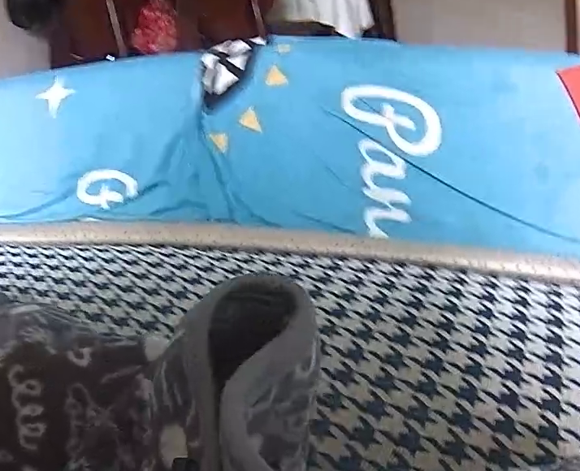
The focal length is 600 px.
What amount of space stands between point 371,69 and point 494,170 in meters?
0.13

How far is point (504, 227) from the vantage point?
471mm

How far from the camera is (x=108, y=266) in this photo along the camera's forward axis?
50.8 centimetres

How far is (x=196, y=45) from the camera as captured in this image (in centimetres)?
174.9

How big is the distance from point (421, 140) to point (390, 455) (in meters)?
0.28

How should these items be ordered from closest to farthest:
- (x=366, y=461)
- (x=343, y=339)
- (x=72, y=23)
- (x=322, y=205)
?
1. (x=366, y=461)
2. (x=343, y=339)
3. (x=322, y=205)
4. (x=72, y=23)

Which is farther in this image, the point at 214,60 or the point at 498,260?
the point at 214,60

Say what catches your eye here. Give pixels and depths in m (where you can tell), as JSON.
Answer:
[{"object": "blue backrest cover", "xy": [457, 152], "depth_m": 0.477}, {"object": "grey hem strip", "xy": [233, 408]}]

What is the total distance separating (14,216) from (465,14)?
3.73 m

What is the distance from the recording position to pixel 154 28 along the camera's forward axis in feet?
5.76

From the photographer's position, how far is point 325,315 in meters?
0.40

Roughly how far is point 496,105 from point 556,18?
377.7cm

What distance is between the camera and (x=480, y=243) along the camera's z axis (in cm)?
47.8

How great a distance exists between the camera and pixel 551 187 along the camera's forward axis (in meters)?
0.46

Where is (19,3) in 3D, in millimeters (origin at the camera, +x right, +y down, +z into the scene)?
(-803, -751, 1652)

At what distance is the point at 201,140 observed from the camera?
1.796ft

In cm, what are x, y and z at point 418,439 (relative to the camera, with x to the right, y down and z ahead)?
(6.7, 10.0, 28.9)

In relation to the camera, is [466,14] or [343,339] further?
[466,14]
